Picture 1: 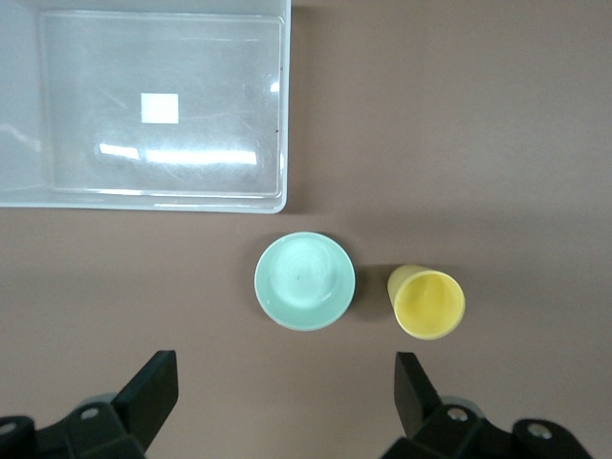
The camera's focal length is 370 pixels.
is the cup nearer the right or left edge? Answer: right
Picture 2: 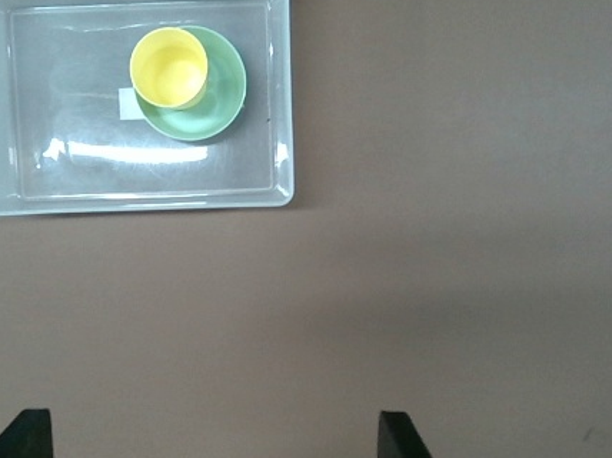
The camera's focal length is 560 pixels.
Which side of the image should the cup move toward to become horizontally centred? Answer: right
